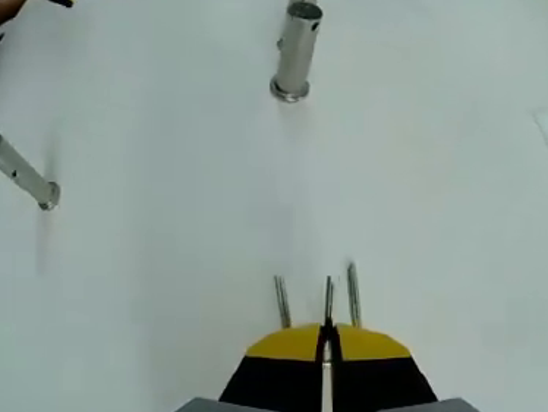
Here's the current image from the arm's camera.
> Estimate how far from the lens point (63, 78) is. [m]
I'd say 0.199m.
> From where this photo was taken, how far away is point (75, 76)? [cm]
I'd say 20.0cm.
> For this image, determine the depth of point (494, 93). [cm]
Around 23.0cm.
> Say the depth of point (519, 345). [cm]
Around 15.0cm.
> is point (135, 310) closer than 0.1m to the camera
no
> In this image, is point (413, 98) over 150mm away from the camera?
yes
